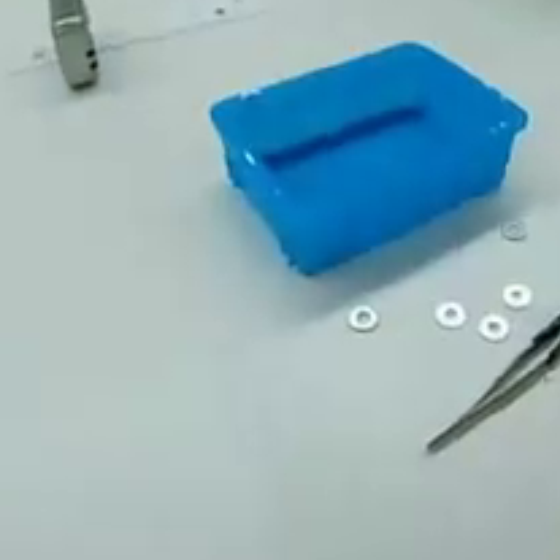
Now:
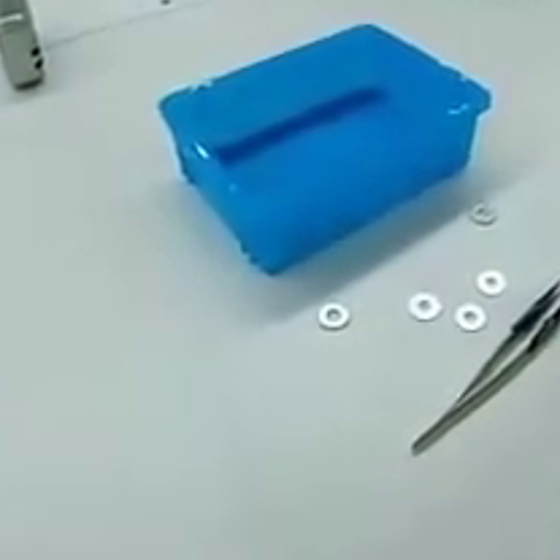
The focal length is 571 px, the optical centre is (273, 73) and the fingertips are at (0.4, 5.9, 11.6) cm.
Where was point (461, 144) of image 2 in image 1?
[497, 162]
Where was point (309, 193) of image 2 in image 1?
[348, 201]
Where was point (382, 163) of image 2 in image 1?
[420, 177]
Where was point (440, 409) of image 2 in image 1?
[456, 413]
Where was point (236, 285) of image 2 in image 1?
[274, 287]
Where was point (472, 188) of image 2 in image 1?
[505, 205]
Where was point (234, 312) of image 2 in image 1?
[270, 313]
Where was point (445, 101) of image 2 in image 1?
[484, 119]
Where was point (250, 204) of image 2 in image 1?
[292, 210]
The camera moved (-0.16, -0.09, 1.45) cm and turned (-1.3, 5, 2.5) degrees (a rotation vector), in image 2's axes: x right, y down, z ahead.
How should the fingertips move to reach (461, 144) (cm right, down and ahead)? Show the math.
In image 1: (497, 162)
Lens distortion: too large to triangulate
Depth: about 33.4 cm
Right of the camera: about 11.4 cm
Down from the camera: about 4.4 cm
From the fingertips = (right, down, depth) - fingertips = (11.4, 4.4, 33.4) - (0.4, 5.9, 11.6) = (11.0, -1.5, 21.8) cm
Would closing now pinch that exact spot? no
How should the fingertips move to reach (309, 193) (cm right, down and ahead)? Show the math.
In image 1: (348, 201)
Lens distortion: too large to triangulate
Depth: about 27.1 cm
Right of the camera = (x - centre x) * depth / focal length = (309 - 273) * 27.1 / 571 = 1.7 cm
Down from the camera = (y - centre y) * depth / focal length = (193 - 73) * 27.1 / 571 = 5.7 cm
From the fingertips = (right, down, depth) - fingertips = (1.7, 5.7, 27.1) - (0.4, 5.9, 11.6) = (1.3, -0.2, 15.5) cm
Would closing now pinch that exact spot? no
